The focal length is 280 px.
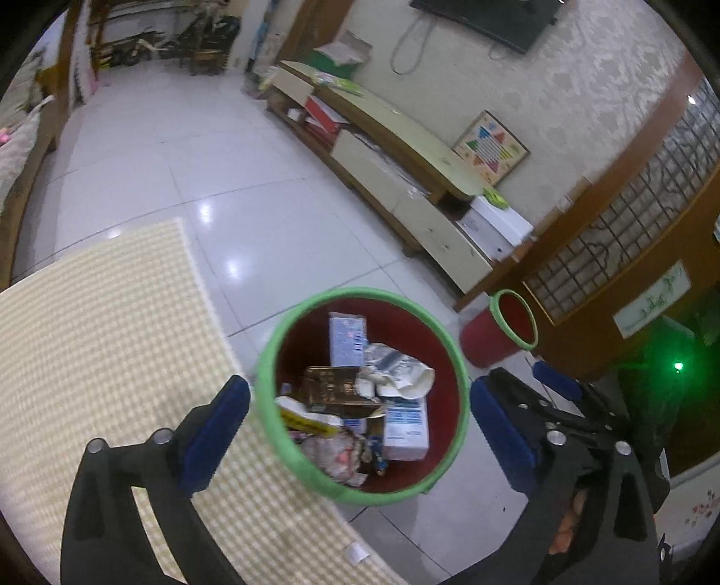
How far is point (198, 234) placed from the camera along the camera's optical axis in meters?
0.816

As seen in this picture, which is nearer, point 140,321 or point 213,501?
point 213,501

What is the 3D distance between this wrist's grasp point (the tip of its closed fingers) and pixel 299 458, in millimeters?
117

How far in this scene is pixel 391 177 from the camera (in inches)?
42.88

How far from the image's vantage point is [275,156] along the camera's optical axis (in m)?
1.235

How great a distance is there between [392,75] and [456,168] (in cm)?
80.2

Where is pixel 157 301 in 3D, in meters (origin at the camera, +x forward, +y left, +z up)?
(0.238, 0.216, 0.002)

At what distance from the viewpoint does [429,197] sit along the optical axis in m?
1.016

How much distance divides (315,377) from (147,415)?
7.05 inches

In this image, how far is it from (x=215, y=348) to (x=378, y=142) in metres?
1.134

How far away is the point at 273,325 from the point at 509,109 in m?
1.349

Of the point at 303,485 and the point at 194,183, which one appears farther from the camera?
the point at 194,183

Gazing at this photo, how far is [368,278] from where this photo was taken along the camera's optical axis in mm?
1024

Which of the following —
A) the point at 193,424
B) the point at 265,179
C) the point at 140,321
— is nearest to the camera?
the point at 193,424

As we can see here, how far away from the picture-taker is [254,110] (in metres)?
1.489

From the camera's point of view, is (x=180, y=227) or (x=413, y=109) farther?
(x=413, y=109)

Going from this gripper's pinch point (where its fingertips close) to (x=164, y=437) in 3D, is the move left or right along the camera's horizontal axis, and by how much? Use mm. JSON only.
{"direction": "left", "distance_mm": 63}

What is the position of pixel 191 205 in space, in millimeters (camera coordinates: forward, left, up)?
(863, 641, 373)

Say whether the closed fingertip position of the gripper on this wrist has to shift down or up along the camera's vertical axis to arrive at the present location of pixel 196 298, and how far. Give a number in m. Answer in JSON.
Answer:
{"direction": "up", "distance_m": 0.040}

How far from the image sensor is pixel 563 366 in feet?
3.698

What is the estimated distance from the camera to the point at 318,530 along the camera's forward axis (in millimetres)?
187

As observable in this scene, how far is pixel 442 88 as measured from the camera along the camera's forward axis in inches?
41.78

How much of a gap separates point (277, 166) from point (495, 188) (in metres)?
1.064

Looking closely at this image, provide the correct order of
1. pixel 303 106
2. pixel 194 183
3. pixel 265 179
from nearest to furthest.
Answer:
pixel 194 183
pixel 265 179
pixel 303 106

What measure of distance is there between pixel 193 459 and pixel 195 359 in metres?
0.200

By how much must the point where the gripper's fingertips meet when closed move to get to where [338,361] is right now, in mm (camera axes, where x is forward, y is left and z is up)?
(165, 23, -28)

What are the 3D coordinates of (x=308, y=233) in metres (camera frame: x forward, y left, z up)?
(1.024, 0.197, 0.269)
